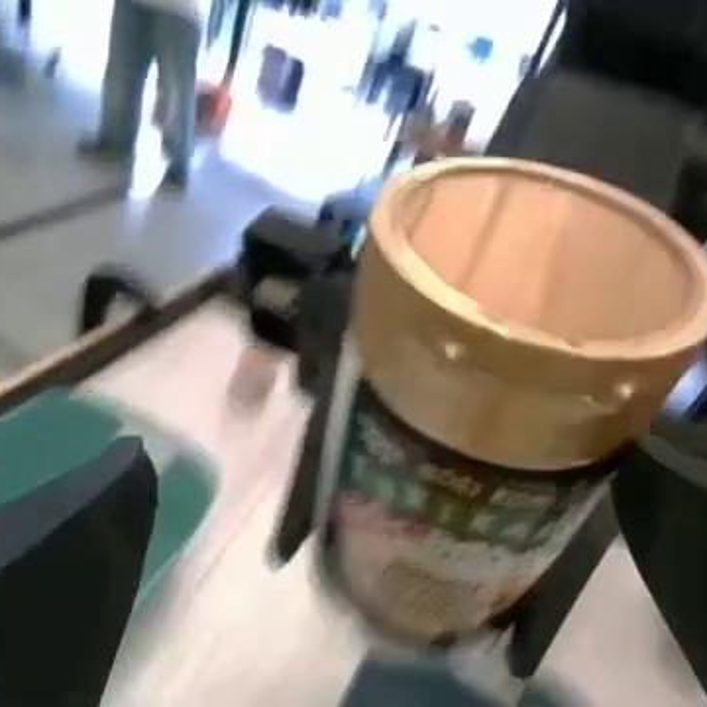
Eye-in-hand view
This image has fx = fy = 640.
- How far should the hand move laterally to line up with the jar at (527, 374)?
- 1.8 cm to the right to line up with the jar at (527, 374).
